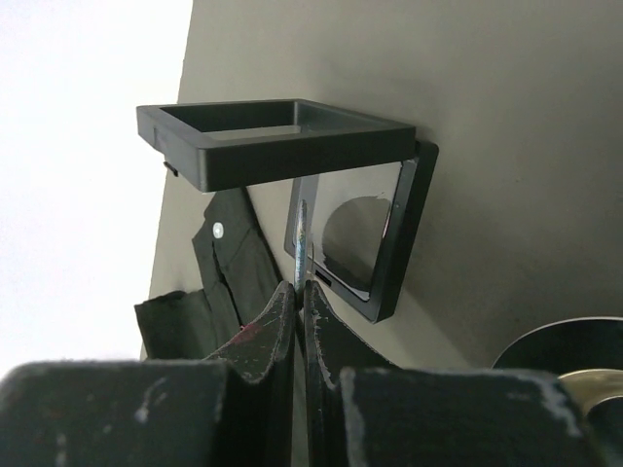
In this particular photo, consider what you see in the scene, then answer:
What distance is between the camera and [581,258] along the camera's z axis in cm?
9.5

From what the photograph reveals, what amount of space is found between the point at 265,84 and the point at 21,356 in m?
0.57

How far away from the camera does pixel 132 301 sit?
0.56m

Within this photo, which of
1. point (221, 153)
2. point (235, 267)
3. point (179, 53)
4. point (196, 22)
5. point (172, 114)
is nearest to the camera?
point (221, 153)

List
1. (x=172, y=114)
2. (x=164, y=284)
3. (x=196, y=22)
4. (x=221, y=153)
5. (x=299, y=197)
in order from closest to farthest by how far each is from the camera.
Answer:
1. (x=221, y=153)
2. (x=172, y=114)
3. (x=299, y=197)
4. (x=196, y=22)
5. (x=164, y=284)

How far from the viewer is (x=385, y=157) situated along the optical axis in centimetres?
11.6

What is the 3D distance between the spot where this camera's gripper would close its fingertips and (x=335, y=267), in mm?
24

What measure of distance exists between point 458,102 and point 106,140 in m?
0.35

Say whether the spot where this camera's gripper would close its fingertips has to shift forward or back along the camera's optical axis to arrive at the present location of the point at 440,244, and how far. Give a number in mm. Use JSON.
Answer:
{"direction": "back", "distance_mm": 19}

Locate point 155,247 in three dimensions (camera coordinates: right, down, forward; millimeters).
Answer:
(-204, 14, 496)

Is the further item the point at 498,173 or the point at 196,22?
the point at 196,22

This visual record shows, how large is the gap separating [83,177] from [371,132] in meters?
0.38

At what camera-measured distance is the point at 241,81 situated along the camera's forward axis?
24.2 cm

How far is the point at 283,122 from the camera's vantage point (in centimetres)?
15.9

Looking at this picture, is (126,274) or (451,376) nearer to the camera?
(451,376)

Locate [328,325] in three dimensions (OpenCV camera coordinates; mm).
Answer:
(4, 23, 100)

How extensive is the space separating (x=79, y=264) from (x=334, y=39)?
1.445 ft

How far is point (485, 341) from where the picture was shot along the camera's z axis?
11.9cm

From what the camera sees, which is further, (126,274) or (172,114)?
(126,274)

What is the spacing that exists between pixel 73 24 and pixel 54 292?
1.105 feet

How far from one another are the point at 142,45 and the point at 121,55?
20mm

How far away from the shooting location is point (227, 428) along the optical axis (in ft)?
0.11

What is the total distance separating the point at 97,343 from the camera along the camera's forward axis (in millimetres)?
606

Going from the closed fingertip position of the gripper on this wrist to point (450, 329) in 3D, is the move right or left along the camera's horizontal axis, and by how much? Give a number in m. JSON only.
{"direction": "right", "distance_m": 0.051}

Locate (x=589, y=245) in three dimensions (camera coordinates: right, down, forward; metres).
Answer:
(0.069, 0.002, 0.094)

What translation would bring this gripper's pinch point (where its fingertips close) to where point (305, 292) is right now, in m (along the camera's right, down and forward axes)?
(0.002, -0.001, -0.020)

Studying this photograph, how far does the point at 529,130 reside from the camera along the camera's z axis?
103 millimetres
